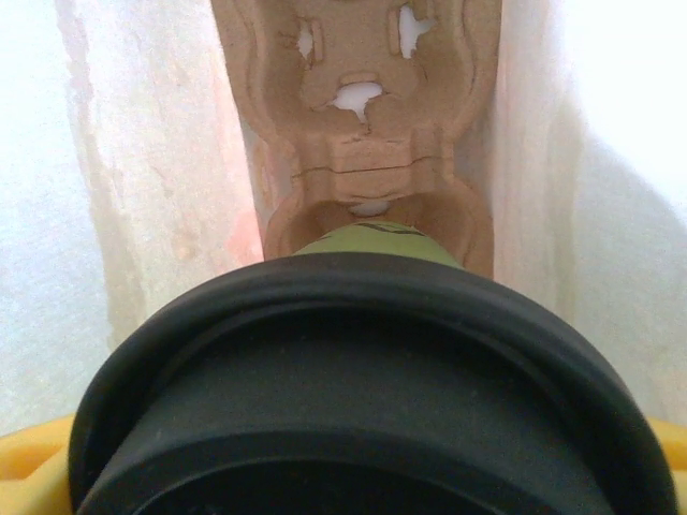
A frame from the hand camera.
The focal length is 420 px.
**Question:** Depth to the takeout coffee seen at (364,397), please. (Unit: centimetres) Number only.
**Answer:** 4.6

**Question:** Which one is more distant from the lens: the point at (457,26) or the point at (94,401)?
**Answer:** point at (457,26)

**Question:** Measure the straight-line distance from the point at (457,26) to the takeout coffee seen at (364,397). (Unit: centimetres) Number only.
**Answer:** 13.0

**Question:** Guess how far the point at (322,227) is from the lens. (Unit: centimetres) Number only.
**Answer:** 16.1

